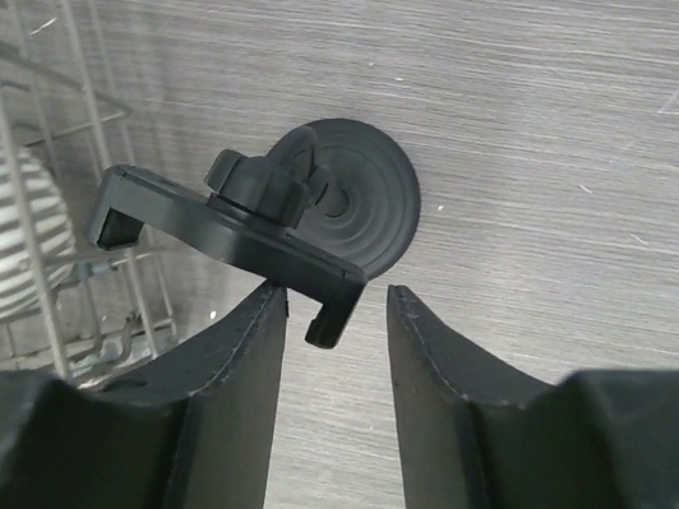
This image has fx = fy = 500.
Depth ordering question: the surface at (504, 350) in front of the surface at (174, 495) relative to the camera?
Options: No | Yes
No
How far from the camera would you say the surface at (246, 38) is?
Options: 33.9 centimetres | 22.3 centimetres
33.9 centimetres
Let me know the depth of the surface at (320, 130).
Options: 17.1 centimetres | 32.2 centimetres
32.2 centimetres
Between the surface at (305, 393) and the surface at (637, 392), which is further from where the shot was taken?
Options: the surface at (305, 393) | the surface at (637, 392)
the surface at (305, 393)
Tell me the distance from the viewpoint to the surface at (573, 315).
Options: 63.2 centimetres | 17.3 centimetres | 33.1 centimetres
33.1 centimetres
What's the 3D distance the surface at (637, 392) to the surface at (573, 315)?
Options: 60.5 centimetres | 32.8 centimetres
32.8 centimetres
